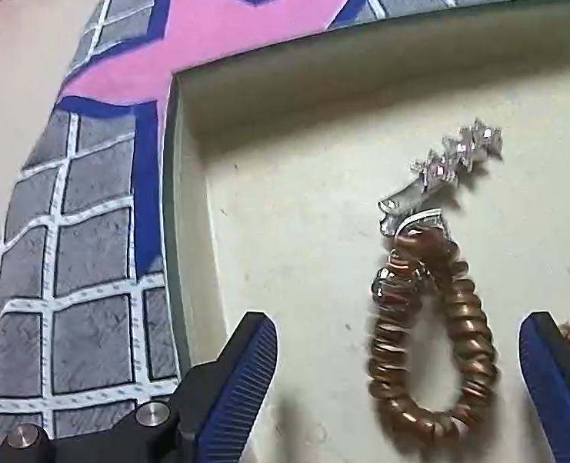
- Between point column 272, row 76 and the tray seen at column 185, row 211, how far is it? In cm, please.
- 6.5cm
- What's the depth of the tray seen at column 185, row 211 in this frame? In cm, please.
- 15.8cm
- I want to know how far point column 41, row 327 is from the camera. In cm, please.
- 17.0cm
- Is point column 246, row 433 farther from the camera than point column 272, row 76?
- No
